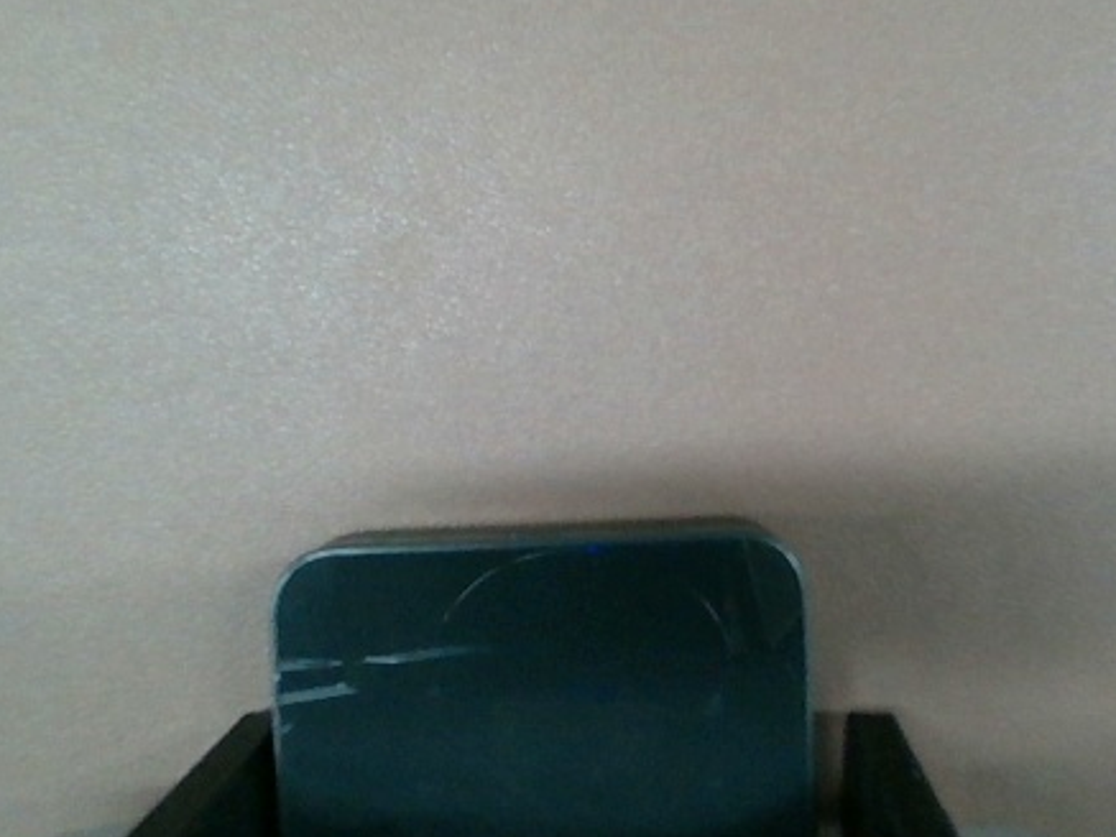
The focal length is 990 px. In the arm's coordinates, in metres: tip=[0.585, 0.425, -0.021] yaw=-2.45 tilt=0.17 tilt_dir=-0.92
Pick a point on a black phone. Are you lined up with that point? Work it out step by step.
Black phone: pixel (545, 738)
Going straight down, the gripper lands at: (579, 741)
Gap right in the picture ≈ -0.003 m
Gap up in the picture ≈ 0.009 m
Picture right, in the arm's axes = (cos(yaw), sin(yaw)) = (cos(-2.45), sin(-2.45)) = (-0.770, -0.638)
Picture up, in the arm's axes = (-sin(yaw), cos(yaw)) = (0.638, -0.770)
Move = gap right × picture right + gap up × picture up = -0.003 × (-0.770, -0.638) + 0.009 × (0.638, -0.770) = (0.008, -0.005) m
New position = tip + move = (0.585, 0.425) + (0.008, -0.005) = (0.593, 0.420) m
Length of the move = √(0.008² + (-0.005)²) = 0.009 m
Lined up (within 0.02 m)? 0.009 < 0.02, so yes
